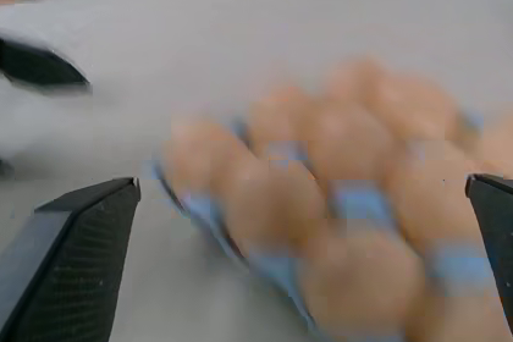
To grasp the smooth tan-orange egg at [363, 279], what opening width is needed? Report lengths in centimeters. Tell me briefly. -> The estimated width of the smooth tan-orange egg at [363, 279] is 4.0 centimetres.
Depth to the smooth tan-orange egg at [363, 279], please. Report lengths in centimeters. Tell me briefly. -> Looking through the camera, the smooth tan-orange egg at [363, 279] is about 15.3 centimetres away.
